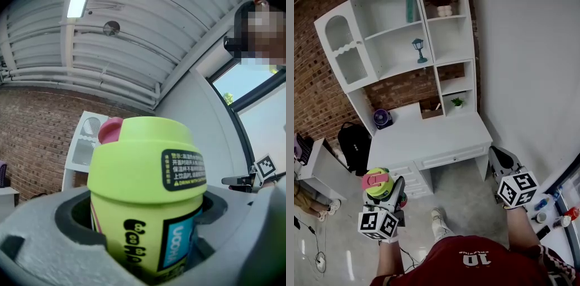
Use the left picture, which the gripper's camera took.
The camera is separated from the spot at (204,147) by 72.6 cm.
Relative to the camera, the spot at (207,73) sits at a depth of 85.2 cm.
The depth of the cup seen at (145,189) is 4.4 cm.
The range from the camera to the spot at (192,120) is 91.7 cm.
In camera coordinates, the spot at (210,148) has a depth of 66.4 cm.
